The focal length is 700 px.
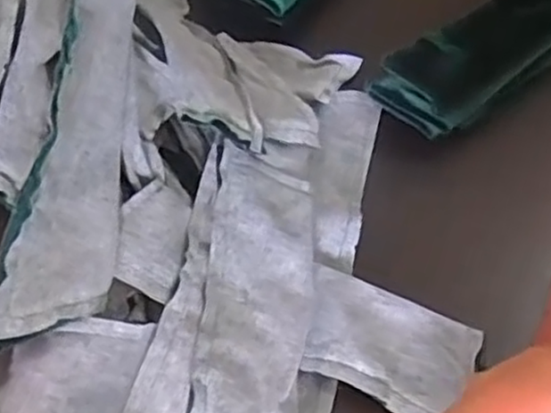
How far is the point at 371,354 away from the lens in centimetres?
32.4

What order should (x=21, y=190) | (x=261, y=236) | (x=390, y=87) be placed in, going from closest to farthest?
(x=21, y=190) → (x=261, y=236) → (x=390, y=87)

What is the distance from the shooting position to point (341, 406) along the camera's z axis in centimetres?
31.3

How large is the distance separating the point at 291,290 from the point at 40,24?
0.529 feet

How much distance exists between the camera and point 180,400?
0.297m

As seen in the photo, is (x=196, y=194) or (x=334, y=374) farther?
(x=196, y=194)

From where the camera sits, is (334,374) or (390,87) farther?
(390,87)

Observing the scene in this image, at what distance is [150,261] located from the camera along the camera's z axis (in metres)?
0.320

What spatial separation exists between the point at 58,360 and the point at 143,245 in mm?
61

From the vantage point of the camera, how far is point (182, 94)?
13.55 inches

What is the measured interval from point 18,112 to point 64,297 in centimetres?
7.8

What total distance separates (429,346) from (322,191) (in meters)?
0.094

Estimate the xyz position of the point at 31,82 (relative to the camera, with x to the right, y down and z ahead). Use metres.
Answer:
(-0.101, -0.051, 0.284)

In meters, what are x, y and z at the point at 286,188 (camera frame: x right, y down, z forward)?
(0.005, -0.009, 0.358)

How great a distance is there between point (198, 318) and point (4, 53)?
14.0cm

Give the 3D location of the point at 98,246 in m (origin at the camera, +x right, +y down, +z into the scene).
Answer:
(-0.077, 0.017, 0.308)

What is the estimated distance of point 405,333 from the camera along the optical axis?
336 mm

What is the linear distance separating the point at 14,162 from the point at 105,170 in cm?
4.7

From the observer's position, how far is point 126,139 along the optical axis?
331 mm

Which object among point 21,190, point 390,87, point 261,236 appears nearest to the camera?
point 21,190

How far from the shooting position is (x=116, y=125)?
32.7cm

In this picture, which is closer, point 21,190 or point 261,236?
point 21,190

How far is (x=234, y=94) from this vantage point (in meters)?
0.367
